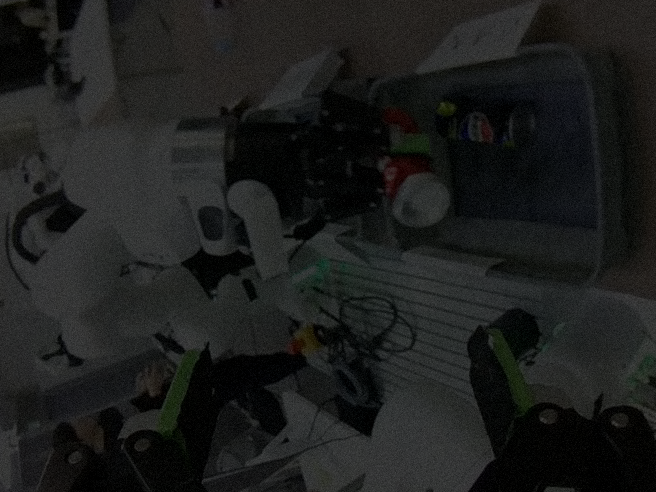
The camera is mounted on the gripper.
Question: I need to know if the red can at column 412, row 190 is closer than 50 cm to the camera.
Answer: yes

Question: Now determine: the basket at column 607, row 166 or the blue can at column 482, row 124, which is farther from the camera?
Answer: the blue can

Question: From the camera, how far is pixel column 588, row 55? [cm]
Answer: approximately 34.3 cm

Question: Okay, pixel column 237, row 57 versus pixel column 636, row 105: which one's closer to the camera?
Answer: pixel column 636, row 105

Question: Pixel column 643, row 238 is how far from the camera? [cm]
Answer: approximately 43.0 cm

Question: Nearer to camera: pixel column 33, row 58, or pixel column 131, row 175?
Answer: pixel column 131, row 175

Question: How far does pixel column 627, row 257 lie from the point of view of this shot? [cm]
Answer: approximately 44.7 cm

